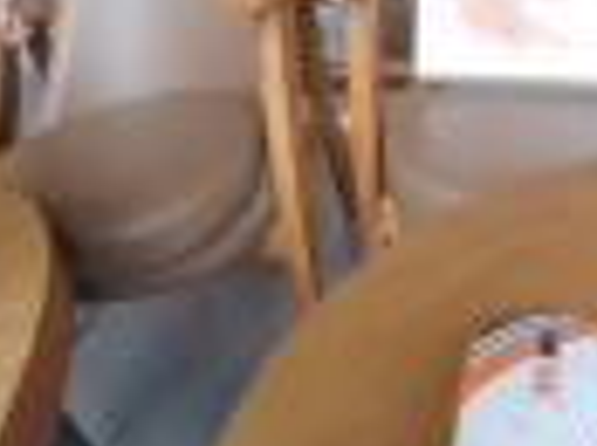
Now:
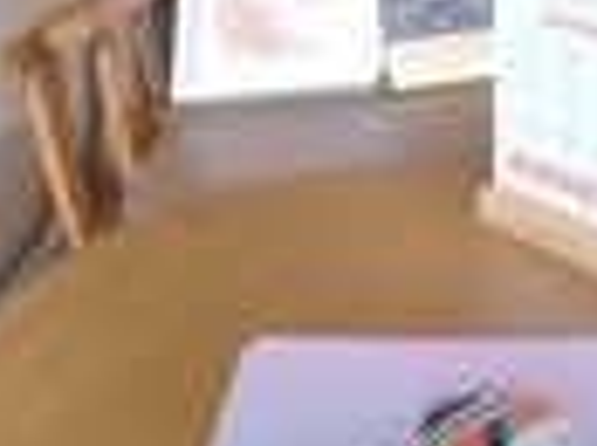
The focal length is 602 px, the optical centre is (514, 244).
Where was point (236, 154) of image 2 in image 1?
[511, 132]
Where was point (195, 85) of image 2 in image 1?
[437, 62]
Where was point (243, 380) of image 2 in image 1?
out of view
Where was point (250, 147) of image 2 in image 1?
[524, 127]
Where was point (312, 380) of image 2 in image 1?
out of view
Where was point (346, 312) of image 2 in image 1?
out of view
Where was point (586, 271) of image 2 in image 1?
out of view
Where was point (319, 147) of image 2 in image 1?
out of view
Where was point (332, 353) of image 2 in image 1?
out of view
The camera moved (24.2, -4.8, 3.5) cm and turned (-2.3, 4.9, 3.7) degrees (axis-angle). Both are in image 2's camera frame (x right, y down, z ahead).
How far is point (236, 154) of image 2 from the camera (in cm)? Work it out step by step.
Match in image 1: (511, 132)
Lens distortion: too large to triangulate
Estimated depth: about 61.7 cm
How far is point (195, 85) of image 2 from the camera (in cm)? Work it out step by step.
Match in image 1: (437, 62)
Lens distortion: too large to triangulate
Estimated depth: about 69.7 cm
